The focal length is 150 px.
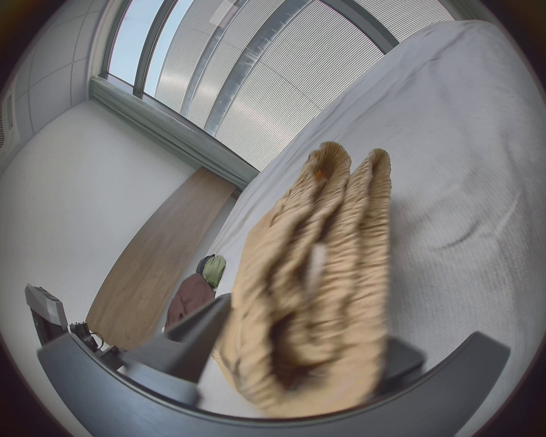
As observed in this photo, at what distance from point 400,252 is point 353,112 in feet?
1.231

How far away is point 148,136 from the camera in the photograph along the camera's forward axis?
107.6cm

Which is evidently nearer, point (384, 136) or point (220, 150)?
point (384, 136)

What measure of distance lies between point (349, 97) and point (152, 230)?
4.152 ft

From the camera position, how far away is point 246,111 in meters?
0.960

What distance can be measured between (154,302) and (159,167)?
109.3 cm

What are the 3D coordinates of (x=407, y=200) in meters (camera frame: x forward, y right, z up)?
(0.093, 0.110, 0.014)

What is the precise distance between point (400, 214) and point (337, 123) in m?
0.368

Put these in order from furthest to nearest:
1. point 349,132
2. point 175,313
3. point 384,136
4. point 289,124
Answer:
point 289,124 → point 175,313 → point 349,132 → point 384,136

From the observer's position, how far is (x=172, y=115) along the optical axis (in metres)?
1.023

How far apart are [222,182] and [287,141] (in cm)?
69.4

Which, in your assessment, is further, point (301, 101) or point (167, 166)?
point (167, 166)

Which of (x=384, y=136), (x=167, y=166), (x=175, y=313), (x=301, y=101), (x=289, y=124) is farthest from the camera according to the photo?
(x=167, y=166)

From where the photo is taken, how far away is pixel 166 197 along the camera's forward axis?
1.019m

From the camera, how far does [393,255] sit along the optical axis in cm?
8.5

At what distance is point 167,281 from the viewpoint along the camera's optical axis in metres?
0.725

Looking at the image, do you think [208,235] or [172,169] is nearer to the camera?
[208,235]

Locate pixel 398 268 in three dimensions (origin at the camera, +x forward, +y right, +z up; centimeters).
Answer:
(7.6, 8.4, -3.3)

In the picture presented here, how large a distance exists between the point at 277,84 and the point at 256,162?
0.644 meters

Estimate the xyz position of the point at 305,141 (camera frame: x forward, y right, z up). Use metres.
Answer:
(0.527, 0.127, 0.300)

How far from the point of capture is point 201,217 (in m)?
1.055

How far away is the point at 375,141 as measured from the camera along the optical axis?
167mm

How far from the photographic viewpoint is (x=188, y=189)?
109.0 centimetres
